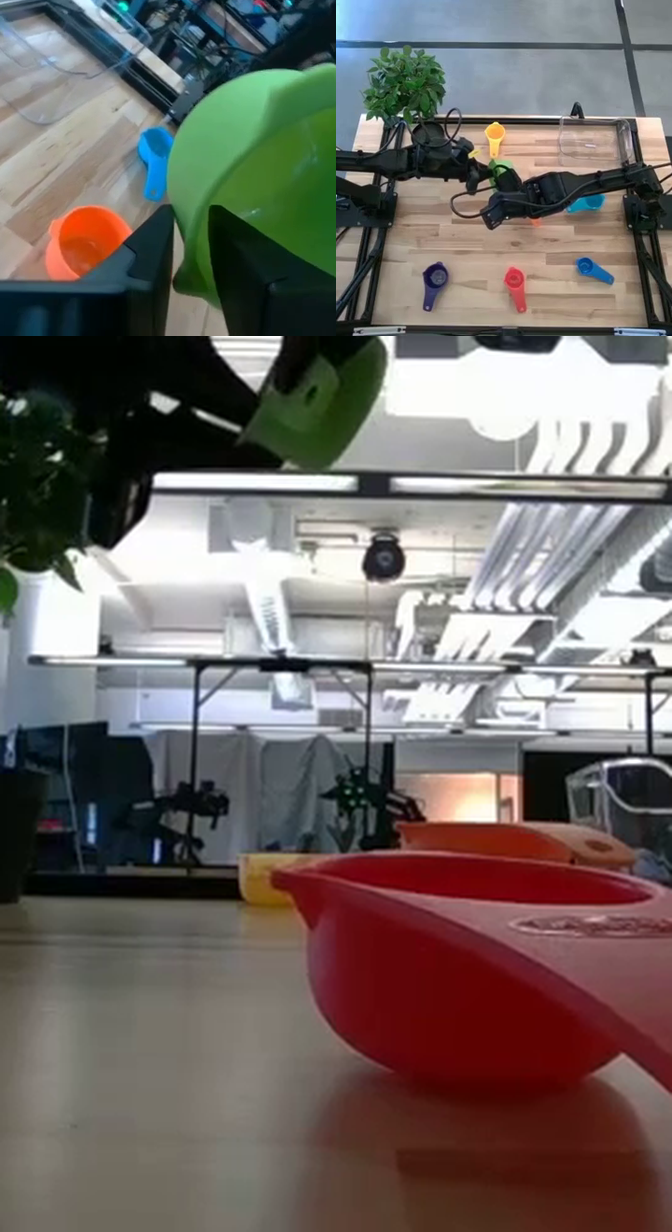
- Is the bowl @ 308,173 at a distance of less than 6 inches from the tips of the gripper fingers?
- yes
